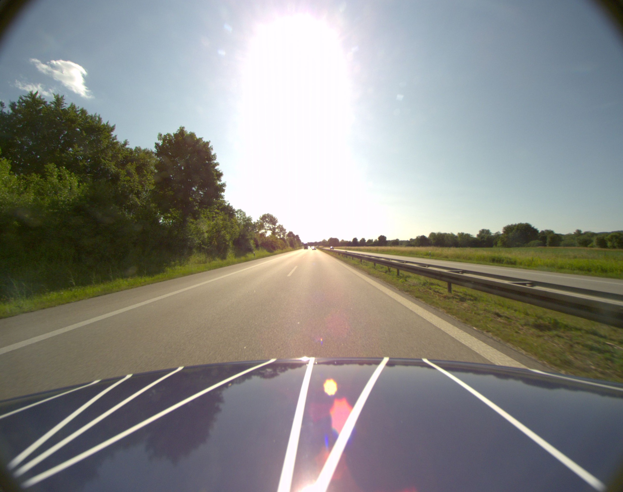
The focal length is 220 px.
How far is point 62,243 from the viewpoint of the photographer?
11.0 meters

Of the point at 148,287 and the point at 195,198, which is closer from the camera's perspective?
the point at 148,287

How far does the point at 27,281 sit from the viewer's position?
28.9 ft

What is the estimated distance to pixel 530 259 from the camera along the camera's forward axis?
2111cm

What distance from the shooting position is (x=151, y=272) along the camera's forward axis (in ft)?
47.8

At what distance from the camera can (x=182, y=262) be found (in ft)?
63.1

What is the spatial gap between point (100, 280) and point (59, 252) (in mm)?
2165

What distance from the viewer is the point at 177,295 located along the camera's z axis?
7995 millimetres

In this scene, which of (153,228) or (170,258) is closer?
(153,228)

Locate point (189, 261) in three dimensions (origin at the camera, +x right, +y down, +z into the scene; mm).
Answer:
(-11523, 1208, 20491)

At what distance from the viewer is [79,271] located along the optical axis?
11.0 metres

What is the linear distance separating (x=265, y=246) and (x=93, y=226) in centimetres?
4491

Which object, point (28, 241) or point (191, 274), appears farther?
point (191, 274)

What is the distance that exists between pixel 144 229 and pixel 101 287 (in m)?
8.03

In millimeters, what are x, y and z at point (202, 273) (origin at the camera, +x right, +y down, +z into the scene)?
(-7447, 1715, 14774)

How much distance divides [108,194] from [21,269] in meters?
6.49

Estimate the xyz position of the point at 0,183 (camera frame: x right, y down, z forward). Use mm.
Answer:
(-16022, -3327, 11236)

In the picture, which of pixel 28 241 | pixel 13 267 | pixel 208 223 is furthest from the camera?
pixel 208 223

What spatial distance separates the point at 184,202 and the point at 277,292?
17153 millimetres

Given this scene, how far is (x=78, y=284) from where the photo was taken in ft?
33.4

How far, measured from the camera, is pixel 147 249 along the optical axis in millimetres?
16515

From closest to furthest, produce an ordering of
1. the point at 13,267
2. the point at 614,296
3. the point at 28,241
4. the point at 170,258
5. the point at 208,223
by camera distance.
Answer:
1. the point at 614,296
2. the point at 13,267
3. the point at 28,241
4. the point at 170,258
5. the point at 208,223

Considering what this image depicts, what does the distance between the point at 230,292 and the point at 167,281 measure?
539 centimetres
